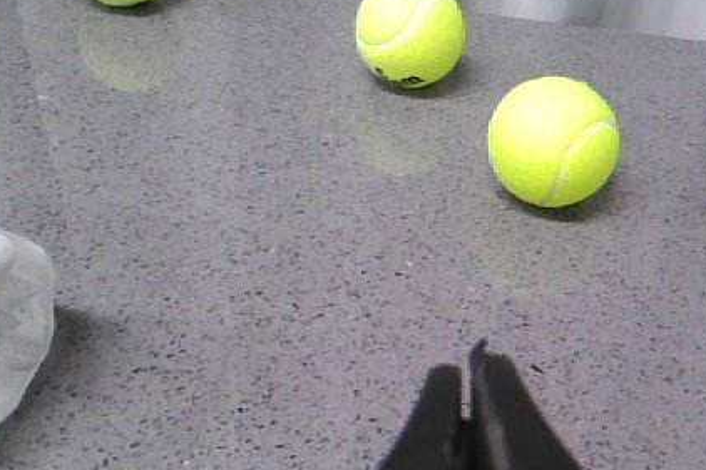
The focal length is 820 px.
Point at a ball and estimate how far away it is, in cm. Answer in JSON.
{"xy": [552, 127], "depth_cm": 39.2}
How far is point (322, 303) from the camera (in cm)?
34.9
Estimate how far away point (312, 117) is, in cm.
47.4
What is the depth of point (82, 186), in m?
0.398
